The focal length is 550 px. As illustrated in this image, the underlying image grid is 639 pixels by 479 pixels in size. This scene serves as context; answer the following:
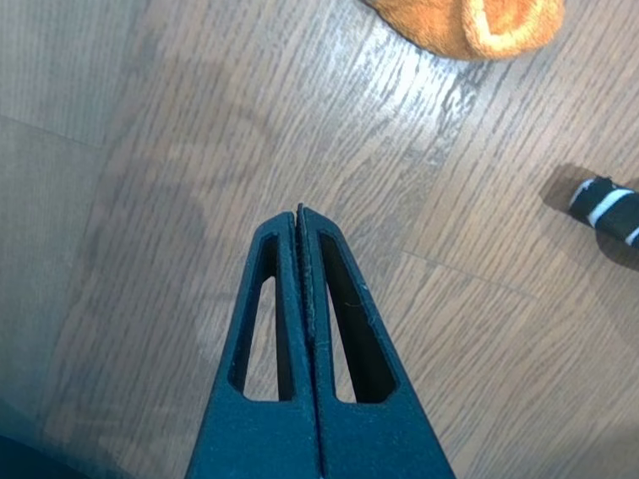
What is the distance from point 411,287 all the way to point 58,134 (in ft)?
1.01

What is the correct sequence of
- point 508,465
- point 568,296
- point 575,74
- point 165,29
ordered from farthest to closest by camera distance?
point 508,465, point 568,296, point 575,74, point 165,29

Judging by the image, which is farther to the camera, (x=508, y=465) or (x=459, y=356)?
(x=508, y=465)

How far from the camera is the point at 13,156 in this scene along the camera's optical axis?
0.40 metres

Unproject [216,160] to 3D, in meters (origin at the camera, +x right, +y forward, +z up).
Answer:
(-0.080, 0.415, 0.061)

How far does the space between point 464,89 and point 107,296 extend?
1.074ft

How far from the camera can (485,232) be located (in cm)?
45.1

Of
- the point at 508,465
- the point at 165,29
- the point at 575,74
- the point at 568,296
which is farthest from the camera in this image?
the point at 508,465

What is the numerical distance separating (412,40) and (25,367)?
0.42m

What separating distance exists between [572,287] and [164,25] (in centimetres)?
38.4

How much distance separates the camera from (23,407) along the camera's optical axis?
0.48 metres

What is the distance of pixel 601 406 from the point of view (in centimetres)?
52.0

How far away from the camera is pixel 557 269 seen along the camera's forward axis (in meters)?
0.47

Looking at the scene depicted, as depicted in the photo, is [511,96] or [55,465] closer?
[511,96]

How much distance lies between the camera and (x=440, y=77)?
40.8cm

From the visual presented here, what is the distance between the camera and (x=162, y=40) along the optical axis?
0.38 meters

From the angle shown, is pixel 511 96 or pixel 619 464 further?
pixel 619 464

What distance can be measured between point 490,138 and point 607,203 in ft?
0.30

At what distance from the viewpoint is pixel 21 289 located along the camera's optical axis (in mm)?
438

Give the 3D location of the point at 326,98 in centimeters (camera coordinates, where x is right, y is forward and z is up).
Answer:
(0.4, 40.6, 10.4)

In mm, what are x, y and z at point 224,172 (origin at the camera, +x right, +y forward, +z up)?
(-75, 419, 52)

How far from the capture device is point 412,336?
0.48m

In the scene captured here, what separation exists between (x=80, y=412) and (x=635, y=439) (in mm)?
518
